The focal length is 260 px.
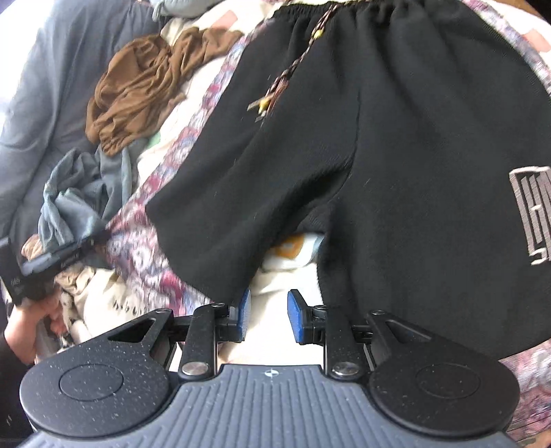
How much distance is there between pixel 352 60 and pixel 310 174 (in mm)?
133

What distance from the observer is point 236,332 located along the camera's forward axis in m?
0.086

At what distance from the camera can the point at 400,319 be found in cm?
7.9

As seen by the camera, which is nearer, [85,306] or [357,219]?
[357,219]

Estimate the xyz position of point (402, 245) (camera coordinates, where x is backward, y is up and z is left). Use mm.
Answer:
(-164, -9, -90)

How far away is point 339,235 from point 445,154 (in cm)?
10.6

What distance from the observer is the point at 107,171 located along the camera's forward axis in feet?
1.351

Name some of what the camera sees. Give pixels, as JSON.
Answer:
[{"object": "grey block logo", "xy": [531, 214]}]

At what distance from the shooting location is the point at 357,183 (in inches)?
7.18

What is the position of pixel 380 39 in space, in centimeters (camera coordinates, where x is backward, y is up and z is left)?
(-19.4, 20.4, -11.2)

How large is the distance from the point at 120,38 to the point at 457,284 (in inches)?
30.47

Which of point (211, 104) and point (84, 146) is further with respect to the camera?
point (84, 146)

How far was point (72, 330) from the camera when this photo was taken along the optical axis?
39.9 cm

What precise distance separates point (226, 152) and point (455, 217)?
0.817 ft

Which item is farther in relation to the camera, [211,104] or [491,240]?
[211,104]

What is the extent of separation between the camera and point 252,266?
214 millimetres

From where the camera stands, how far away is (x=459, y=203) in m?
0.148

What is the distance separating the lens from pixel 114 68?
1.233 feet
